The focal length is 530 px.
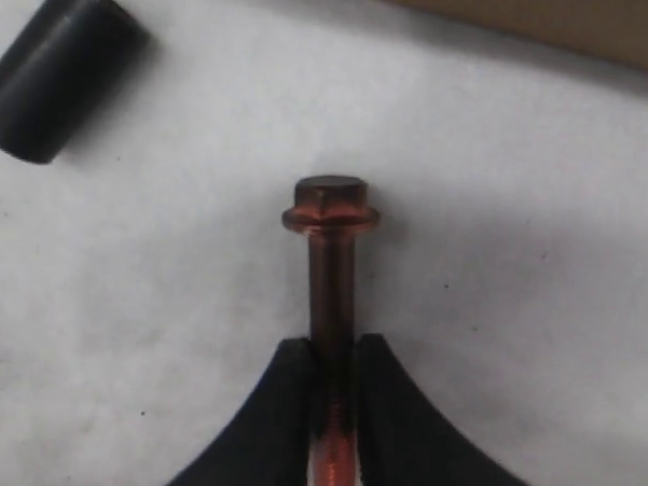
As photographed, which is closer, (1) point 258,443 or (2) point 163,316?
(1) point 258,443

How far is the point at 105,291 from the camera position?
0.382ft

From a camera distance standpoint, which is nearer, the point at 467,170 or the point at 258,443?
the point at 258,443

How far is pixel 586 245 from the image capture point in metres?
0.12

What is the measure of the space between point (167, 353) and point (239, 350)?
0.02 m

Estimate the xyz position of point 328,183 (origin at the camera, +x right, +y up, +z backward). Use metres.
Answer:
(0.001, 0.011, -0.098)

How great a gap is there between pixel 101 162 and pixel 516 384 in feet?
0.35

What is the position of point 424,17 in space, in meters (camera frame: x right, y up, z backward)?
(0.021, 0.046, -0.107)

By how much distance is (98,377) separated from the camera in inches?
4.77

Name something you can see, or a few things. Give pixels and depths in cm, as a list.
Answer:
- copper bolt (332, 210): 9.6 cm

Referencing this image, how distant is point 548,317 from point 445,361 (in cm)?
2.6

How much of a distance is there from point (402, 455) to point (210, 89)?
0.08 meters

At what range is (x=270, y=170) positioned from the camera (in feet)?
0.37

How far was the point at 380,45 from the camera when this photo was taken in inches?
4.24

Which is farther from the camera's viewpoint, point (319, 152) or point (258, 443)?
point (319, 152)

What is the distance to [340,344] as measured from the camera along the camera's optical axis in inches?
4.17

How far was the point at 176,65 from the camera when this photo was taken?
106mm

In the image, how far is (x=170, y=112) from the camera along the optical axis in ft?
0.35
